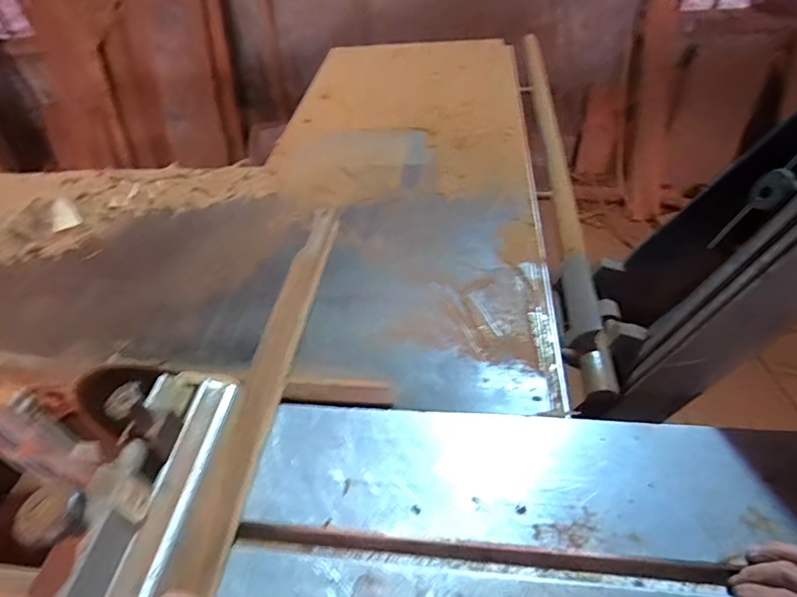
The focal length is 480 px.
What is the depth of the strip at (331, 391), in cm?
59.6
